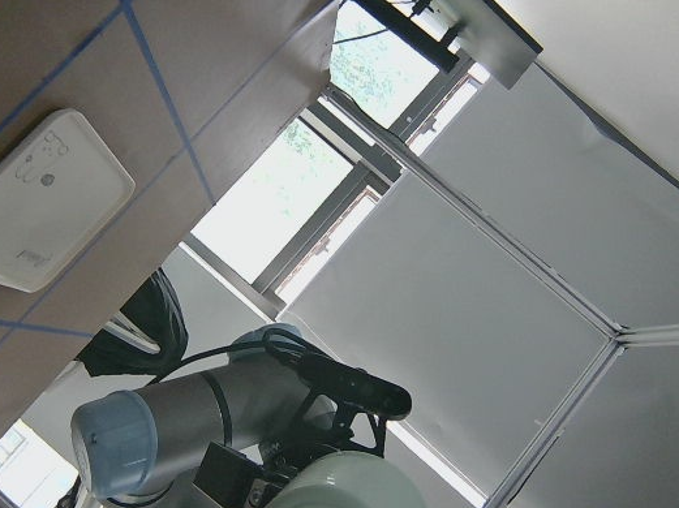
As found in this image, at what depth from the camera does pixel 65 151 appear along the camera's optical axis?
705 mm

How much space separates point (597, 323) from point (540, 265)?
0.184 m

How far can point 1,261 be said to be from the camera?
2.463ft

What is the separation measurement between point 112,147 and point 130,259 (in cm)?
41.1

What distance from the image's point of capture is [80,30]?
58.3 centimetres

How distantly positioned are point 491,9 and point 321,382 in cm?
74.3

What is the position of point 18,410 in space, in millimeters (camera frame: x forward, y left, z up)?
(1242, 677, -332)

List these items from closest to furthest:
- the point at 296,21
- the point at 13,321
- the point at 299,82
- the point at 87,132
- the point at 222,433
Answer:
the point at 222,433
the point at 87,132
the point at 13,321
the point at 296,21
the point at 299,82

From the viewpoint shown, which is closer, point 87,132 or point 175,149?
point 87,132

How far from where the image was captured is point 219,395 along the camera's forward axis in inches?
19.43

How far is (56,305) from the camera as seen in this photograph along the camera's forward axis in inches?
39.95

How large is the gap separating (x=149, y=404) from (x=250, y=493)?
151mm

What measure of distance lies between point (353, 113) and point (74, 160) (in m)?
0.821

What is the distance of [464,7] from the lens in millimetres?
1055

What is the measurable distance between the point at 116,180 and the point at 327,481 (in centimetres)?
66.4

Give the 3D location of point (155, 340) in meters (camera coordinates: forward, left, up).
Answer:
(1.981, 0.611, -0.288)

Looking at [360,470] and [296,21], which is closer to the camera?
[360,470]

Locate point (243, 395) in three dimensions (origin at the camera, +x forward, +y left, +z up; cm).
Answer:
(50.0, 8.1, -11.8)

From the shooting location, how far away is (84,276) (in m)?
1.033

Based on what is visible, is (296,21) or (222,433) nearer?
(222,433)

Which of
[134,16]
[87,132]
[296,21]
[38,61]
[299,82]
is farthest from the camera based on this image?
[299,82]

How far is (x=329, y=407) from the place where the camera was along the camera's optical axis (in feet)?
1.595

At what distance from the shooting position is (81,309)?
1128 mm
